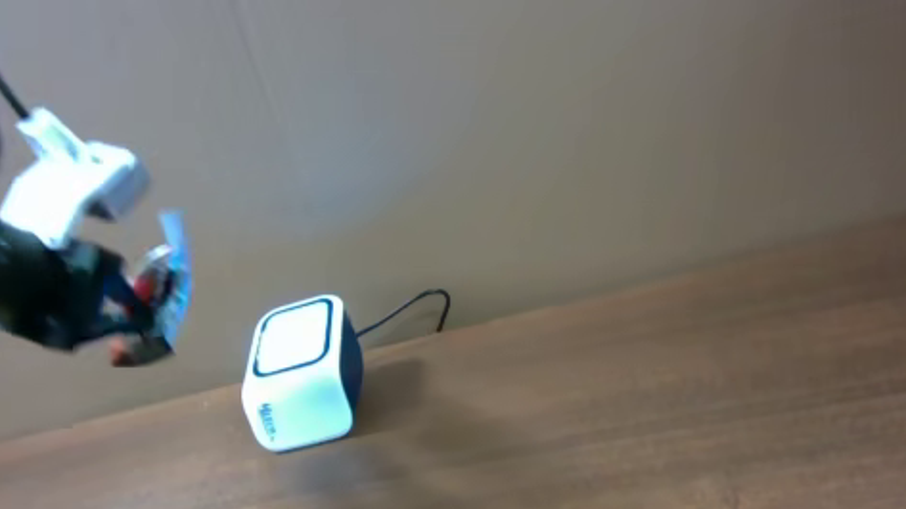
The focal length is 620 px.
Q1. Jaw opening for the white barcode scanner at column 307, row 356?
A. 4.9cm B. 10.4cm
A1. B

